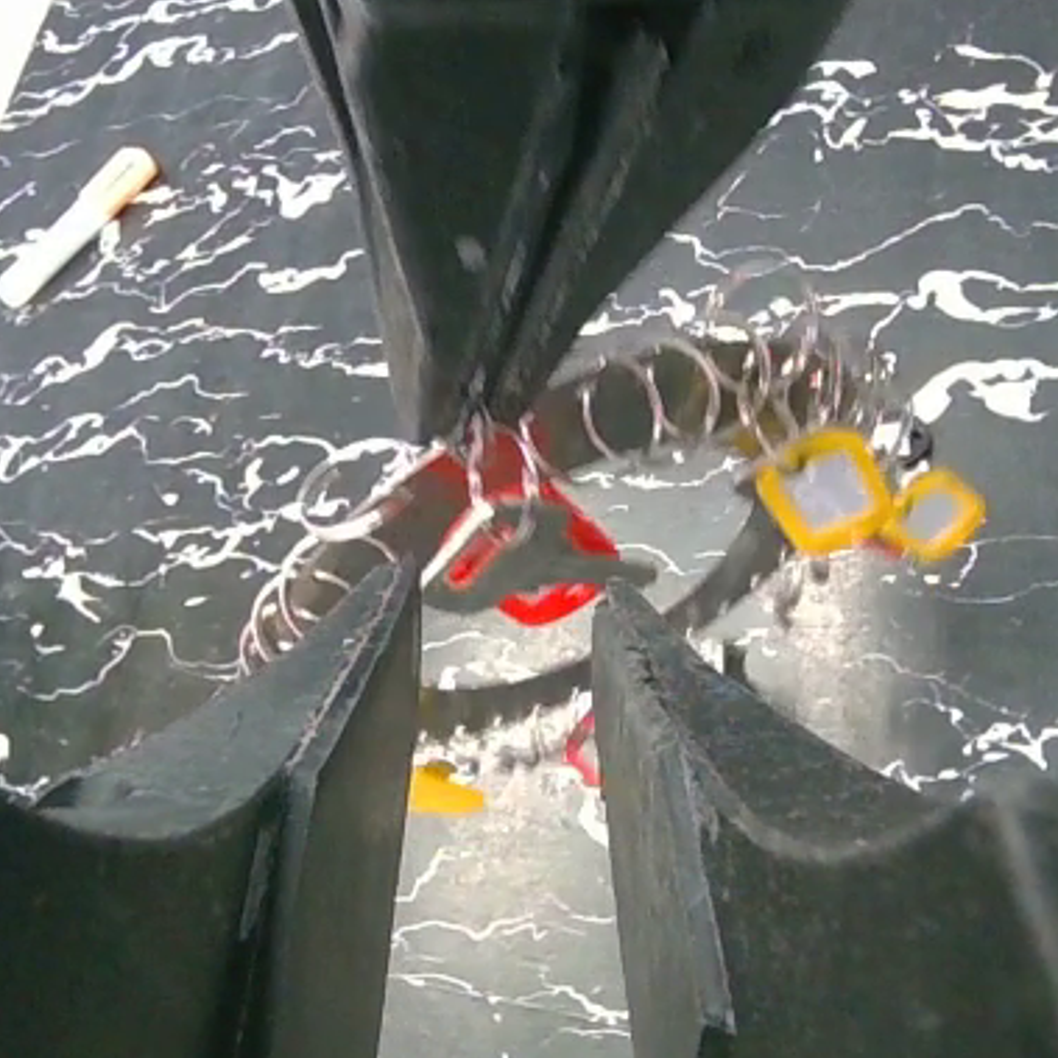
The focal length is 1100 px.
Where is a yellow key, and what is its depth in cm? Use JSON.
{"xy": [827, 498], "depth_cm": 19.9}
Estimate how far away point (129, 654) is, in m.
0.490
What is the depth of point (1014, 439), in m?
0.364
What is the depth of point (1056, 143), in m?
0.402
